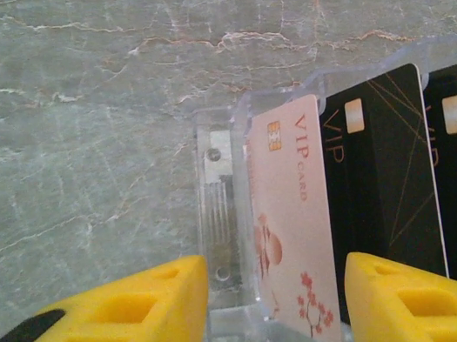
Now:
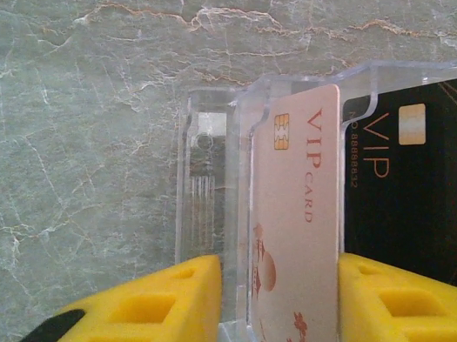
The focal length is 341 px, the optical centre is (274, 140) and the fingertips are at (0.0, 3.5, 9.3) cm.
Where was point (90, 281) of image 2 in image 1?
[146, 258]
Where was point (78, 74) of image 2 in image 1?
[132, 93]
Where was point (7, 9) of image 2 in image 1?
[80, 48]
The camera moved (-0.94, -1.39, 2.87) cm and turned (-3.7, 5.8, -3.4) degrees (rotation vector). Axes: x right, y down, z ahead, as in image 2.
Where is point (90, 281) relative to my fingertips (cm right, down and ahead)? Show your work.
Same point in image 1: (146, 258)
Lens distortion: small
Corrected for the turn = (146, 258) rotated by (3.7, -5.8, 3.4) degrees = (102, 230)
Disparity in y = 230 - 281 = -51 px
Pixels from centre = 230 - 140 = 90 px
Depth = (focal length * move down - pixels from centre * move ahead) / disparity = (341 * (-1.39) - 90 * 2.87) / (-51) = (-473.99 - 258.3) / (-51) = -732.29 / (-51) = 14.4 cm
Right of the camera = (x - centre x) * depth / focal length = (90 - 274) * 14.4 / 341 = -7.8 cm
Down from the camera = (y - centre y) * depth / focal length = (281 - 140) * 14.4 / 341 = 6.0 cm
Offset = (right, down, depth) - fingertips = (-7.8, 6.0, 14.4) - (0.0, 3.5, 9.3) = (-7.8, 2.5, 5.1) cm
Would closing now pinch that exact spot? no
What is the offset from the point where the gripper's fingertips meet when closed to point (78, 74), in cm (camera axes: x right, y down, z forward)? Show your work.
Same point in image 1: (132, 93)
Lens distortion: small
Corrected for the turn = (132, 93) rotated by (3.7, -5.8, 3.4) degrees = (91, 57)
Disparity in y = 57 - 74 = -17 px
Pixels from centre = 57 - 140 = -83 px
Depth = (focal length * move down - pixels from centre * move ahead) / disparity = (341 * (-1.39) - (-83) * 2.87) / (-17) = (-473.99 - (-238.21)) / (-17) = -235.78 / (-17) = 13.9 cm
Right of the camera = (x - centre x) * depth / focal length = (78 - 274) * 13.9 / 341 = -8.0 cm
Down from the camera = (y - centre y) * depth / focal length = (74 - 140) * 13.9 / 341 = -2.7 cm
Offset = (right, down, depth) - fingertips = (-8.0, -2.7, 13.9) - (0.0, 3.5, 9.3) = (-8.0, -6.2, 4.6) cm
Would closing now pinch that exact spot? no
